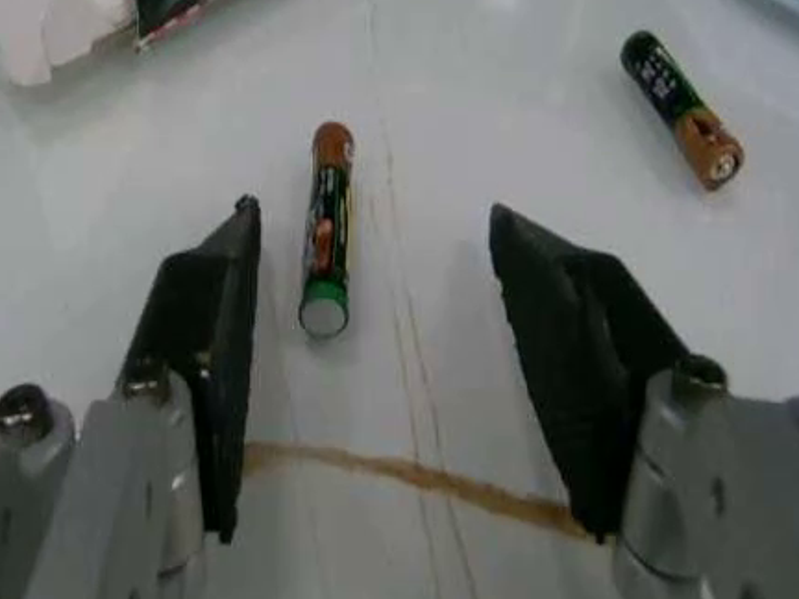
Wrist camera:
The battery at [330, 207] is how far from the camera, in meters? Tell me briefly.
The estimated depth of the battery at [330, 207] from the camera is 0.129 m.

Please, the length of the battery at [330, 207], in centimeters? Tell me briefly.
Based on the photo, the length of the battery at [330, 207] is estimated at 4.4 cm.

